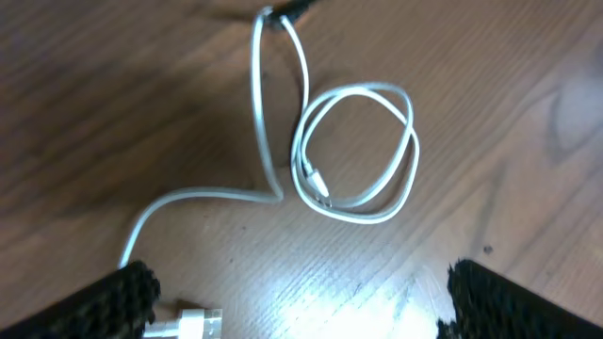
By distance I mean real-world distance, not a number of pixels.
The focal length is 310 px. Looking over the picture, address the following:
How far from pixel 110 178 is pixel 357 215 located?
156 millimetres

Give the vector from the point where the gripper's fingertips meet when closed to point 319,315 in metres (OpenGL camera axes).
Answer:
(0.012, -0.062, -0.105)

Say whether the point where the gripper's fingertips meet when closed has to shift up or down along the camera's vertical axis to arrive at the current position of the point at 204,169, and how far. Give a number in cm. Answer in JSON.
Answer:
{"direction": "up", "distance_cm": 3.4}

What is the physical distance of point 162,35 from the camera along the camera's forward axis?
0.192 meters

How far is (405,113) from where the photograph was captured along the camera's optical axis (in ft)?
0.733

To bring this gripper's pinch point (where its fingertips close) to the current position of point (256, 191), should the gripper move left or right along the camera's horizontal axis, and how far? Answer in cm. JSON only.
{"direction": "left", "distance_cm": 2.9}

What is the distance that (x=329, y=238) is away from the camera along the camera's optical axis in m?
0.205

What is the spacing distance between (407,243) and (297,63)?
0.484ft

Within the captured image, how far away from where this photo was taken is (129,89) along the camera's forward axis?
0.185 m

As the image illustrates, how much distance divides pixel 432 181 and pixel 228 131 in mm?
150

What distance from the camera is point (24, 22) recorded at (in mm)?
176

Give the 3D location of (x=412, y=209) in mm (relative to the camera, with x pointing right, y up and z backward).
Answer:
(78, -29, -219)

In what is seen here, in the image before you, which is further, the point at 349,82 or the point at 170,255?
the point at 349,82

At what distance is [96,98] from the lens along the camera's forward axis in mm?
181

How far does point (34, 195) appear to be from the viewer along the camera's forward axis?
171 mm

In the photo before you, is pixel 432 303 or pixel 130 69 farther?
pixel 432 303

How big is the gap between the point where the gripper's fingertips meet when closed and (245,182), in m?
0.110

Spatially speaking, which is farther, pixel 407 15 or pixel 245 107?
pixel 407 15

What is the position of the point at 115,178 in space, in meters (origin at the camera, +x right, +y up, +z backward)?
(-0.112, -0.005, -0.181)

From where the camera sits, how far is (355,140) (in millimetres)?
214

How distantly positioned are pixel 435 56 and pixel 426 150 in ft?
0.241

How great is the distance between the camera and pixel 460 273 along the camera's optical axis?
9.1 centimetres

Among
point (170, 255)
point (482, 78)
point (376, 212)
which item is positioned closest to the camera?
point (170, 255)

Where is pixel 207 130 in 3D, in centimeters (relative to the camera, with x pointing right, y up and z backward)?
(-6.1, 2.5, -19.4)

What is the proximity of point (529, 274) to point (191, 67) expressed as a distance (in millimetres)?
292

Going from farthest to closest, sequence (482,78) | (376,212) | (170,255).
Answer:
(482,78)
(376,212)
(170,255)

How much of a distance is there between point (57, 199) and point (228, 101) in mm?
114
